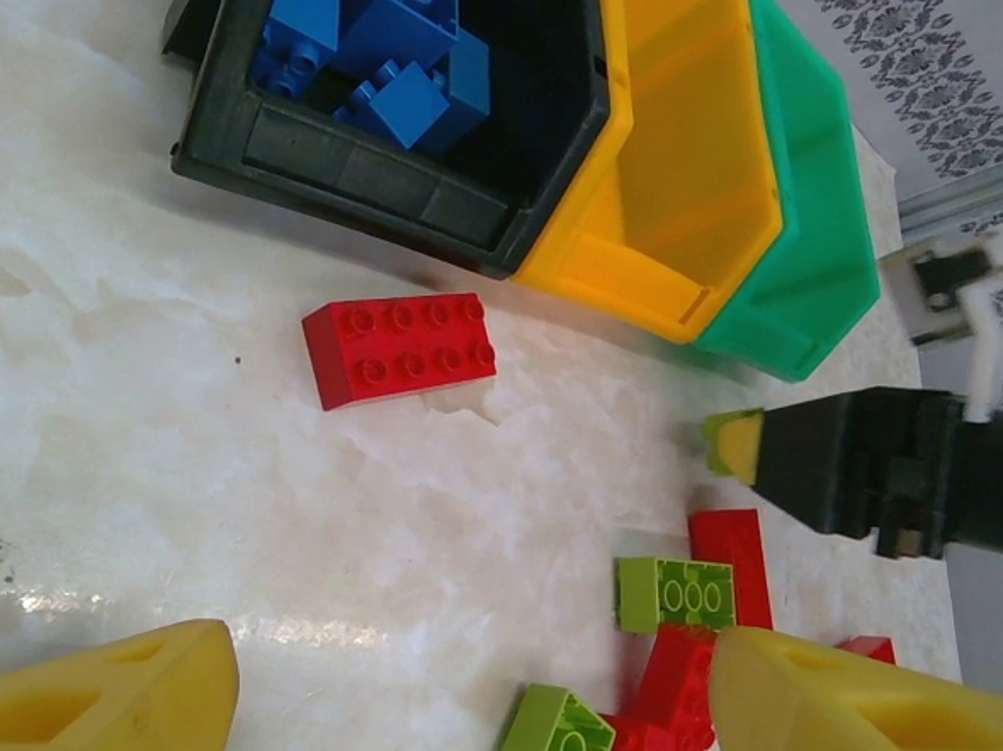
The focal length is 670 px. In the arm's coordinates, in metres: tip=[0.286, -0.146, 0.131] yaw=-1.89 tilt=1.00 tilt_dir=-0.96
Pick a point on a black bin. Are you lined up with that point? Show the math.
Black bin: pixel (378, 170)
Where the gripper would land, going straight down: (173, 632)
Gap right in the image ≈ 0.028 m
Gap up in the image ≈ 0.132 m
Image right, in the arm's axes = (cos(yaw), sin(yaw)) = (cos(-1.89), sin(-1.89)) = (-0.314, -0.949)
Image up, in the arm's axes = (-sin(yaw), cos(yaw)) = (0.949, -0.314)
Move = gap right · image right + gap up · image up = 0.028 · (-0.314, -0.949) + 0.132 · (0.949, -0.314) = (0.116, -0.068) m
Target = tip + move = (0.286, -0.146) + (0.116, -0.068) = (0.402, -0.214) m
Distance to move = √(0.116² + (-0.068)²) = 0.134 m
Lined up (within 0.02 m)? 0.134 ≥ 0.02, so no
